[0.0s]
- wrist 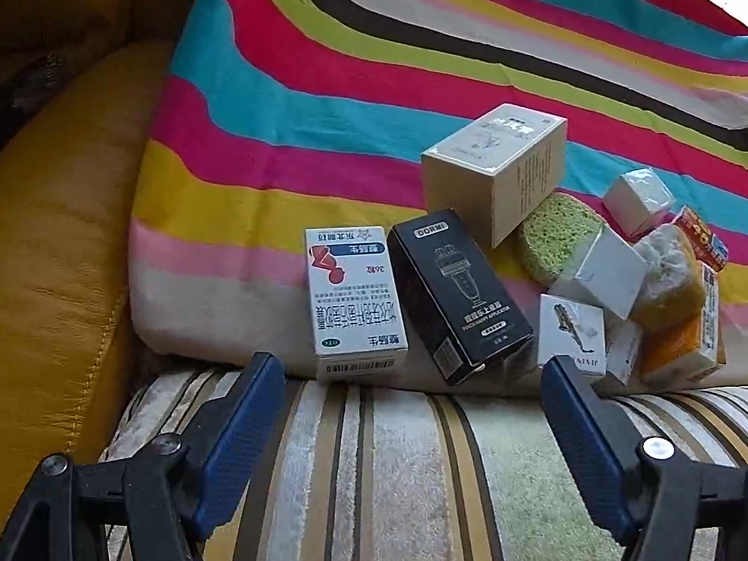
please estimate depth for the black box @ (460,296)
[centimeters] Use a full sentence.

In this image, the depth of the black box @ (460,296) is roughly 20.1 cm.

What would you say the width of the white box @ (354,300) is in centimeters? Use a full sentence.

The white box @ (354,300) is approximately 4.0 cm in width.

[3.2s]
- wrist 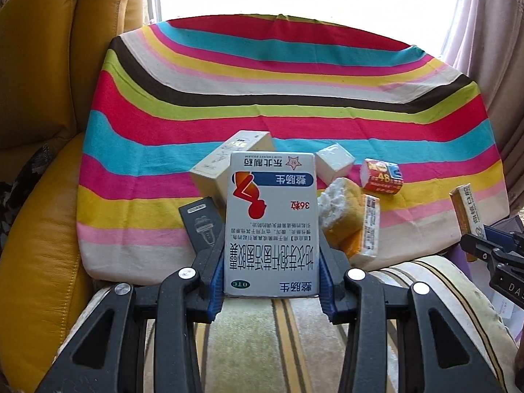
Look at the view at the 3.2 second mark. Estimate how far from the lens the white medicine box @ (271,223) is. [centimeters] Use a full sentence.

Judging by eye, the white medicine box @ (271,223) is 9.3 cm from the camera.

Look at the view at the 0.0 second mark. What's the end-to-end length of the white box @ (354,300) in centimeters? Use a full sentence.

The length of the white box @ (354,300) is about 7.0 cm.

